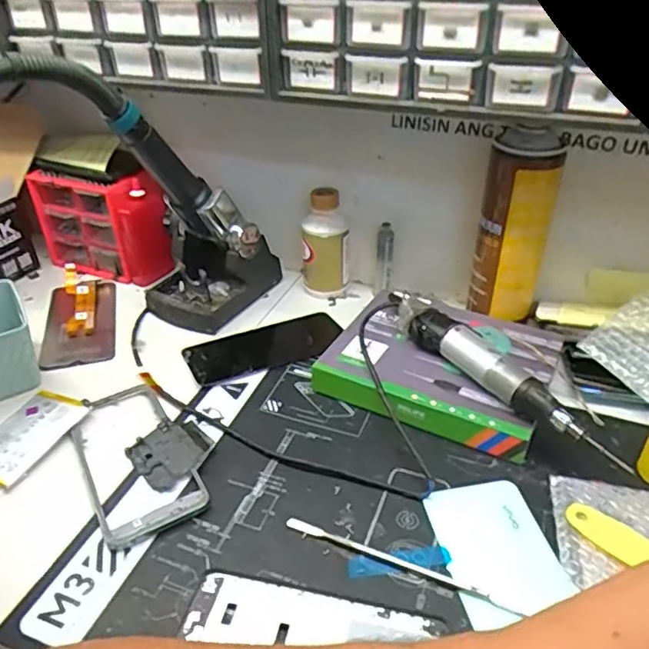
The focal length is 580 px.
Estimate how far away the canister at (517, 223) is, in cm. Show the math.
Opposite edges: (532, 126), (499, 318)
Physical span: about 18.7 cm
Span in the image = sqrt((532 - 499)^2 + (318 - 126)^2) = 195 px
Depth = focal length * physical span / span in the image = 580 * 18.7 / 195 = 55.6 cm
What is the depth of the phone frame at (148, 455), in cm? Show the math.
Opposite edges: (127, 389), (168, 527)
Physical span: about 11.7 cm
Span in the image = sqrt((168 - 127)^2 + (527 - 389)^2) = 144 px
Depth = focal length * physical span / span in the image = 580 * 11.7 / 144 = 47.1 cm
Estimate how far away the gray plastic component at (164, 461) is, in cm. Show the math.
Opposite edges: (138, 475), (203, 432)
Physical span: about 6.3 cm
Span in the image = sqrt((203 - 138)^2 + (475 - 432)^2) = 78 px
Depth = focal length * physical span / span in the image = 580 * 6.3 / 78 = 46.8 cm
